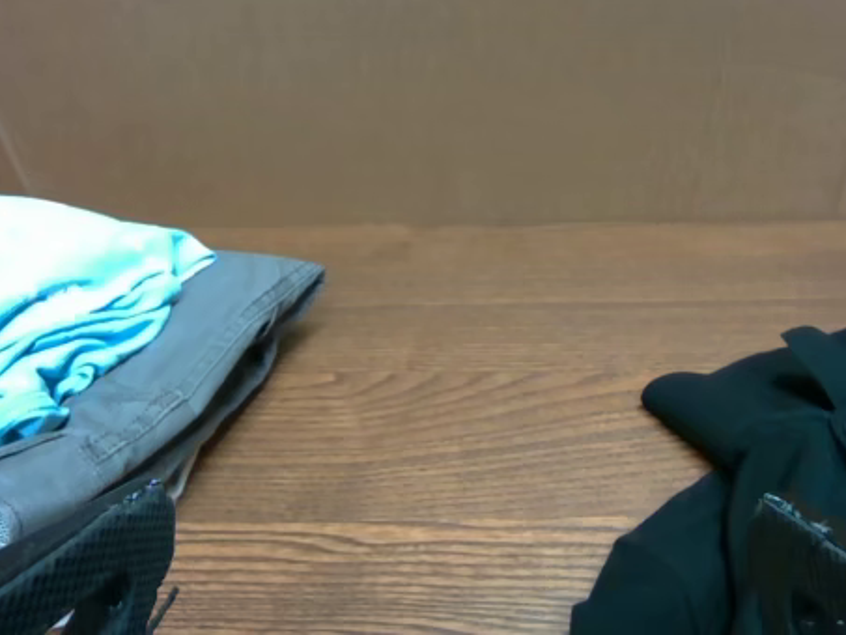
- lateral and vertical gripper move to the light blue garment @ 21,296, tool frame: left 8.9 inches, then down 2.4 inches
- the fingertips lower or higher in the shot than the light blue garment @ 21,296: lower
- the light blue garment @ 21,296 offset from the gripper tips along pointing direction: 8.1 inches
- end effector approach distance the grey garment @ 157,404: 6.5 inches
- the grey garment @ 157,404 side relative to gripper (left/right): left
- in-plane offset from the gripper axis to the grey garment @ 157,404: left 5.8 inches, then down 3.9 inches
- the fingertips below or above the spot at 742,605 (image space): above
